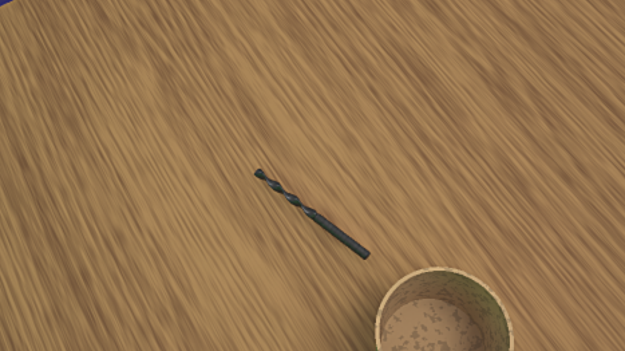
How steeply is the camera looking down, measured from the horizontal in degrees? 65
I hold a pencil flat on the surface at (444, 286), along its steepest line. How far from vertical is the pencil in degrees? 4
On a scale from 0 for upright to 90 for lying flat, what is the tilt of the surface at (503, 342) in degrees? 3
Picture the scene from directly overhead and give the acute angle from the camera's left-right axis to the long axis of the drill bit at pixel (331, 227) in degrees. 40
